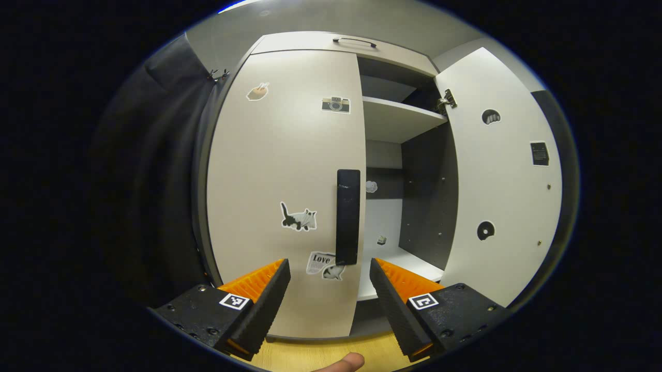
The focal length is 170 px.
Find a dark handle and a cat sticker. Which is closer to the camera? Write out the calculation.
Dark handle: pixel (348, 202), depth ≈ 20.0 cm
Cat sticker: pixel (300, 221), depth ≈ 22.8 cm
Depths: 20.0 < 22.8
Closer: dark handle
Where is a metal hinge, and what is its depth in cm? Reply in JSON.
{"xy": [445, 101], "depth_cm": 27.3}
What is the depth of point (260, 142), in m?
0.220
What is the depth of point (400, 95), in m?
0.436
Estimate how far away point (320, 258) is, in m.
0.233
